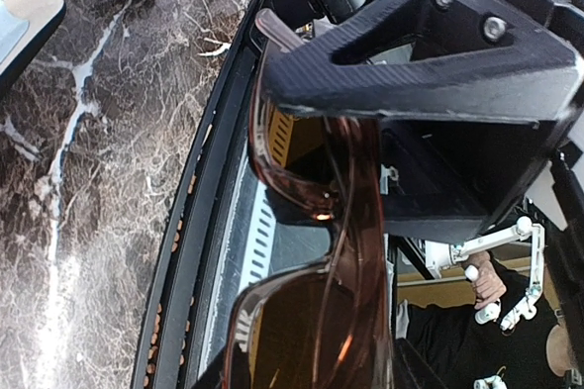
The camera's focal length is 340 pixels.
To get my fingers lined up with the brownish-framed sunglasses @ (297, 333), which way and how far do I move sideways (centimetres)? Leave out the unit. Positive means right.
-0.5
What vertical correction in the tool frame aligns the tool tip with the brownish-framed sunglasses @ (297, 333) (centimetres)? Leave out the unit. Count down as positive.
-3.2
